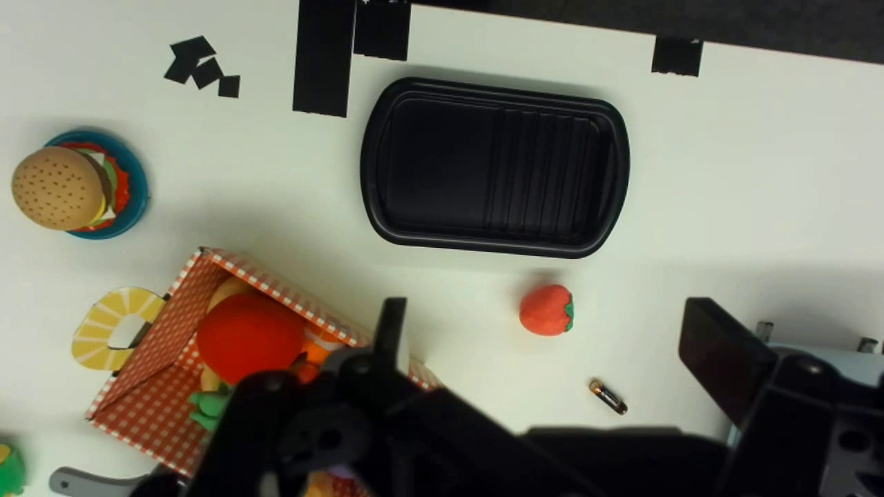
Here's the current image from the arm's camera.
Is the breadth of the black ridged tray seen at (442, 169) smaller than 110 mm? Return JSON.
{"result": false}
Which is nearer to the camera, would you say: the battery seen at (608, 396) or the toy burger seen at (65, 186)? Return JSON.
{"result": "toy burger"}
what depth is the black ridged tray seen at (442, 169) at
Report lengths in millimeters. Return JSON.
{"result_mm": 490}
